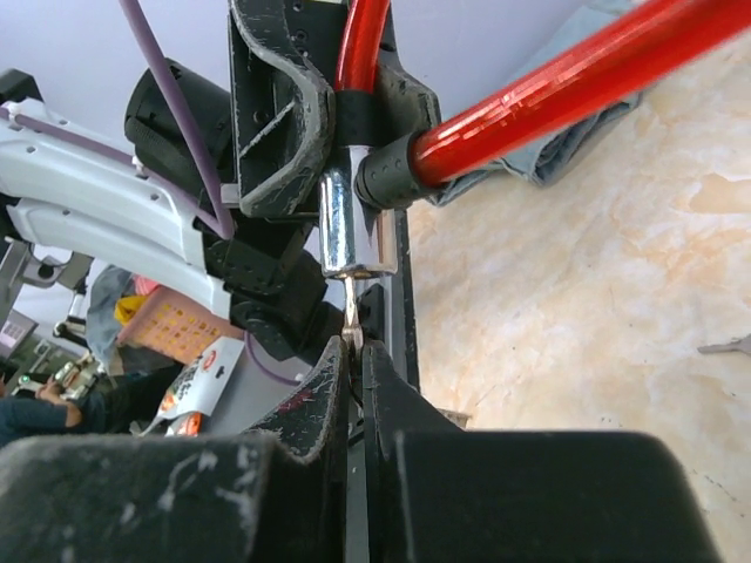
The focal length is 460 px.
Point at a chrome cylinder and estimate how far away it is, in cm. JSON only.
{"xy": [358, 233], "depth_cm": 13.3}
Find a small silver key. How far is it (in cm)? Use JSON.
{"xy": [742, 345], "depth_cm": 21.0}
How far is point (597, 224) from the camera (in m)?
0.33
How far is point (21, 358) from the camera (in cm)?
306.8
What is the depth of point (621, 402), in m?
0.24
